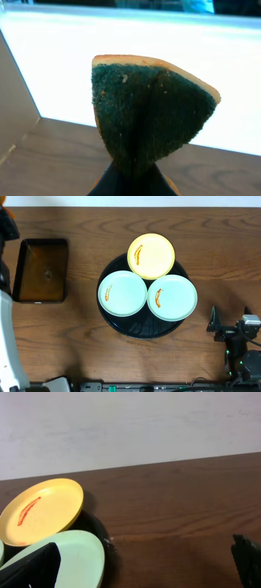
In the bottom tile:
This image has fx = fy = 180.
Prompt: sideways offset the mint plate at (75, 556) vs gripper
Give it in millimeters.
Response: 109 millimeters to the left, more or less.

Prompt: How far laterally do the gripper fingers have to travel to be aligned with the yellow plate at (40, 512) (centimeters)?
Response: Best guess: 22.8 centimeters to the left.

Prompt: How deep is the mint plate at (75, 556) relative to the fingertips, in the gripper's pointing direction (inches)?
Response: Looks like 5.7 inches.

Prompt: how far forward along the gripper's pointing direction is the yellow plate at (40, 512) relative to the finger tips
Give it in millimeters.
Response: Still 263 millimeters.

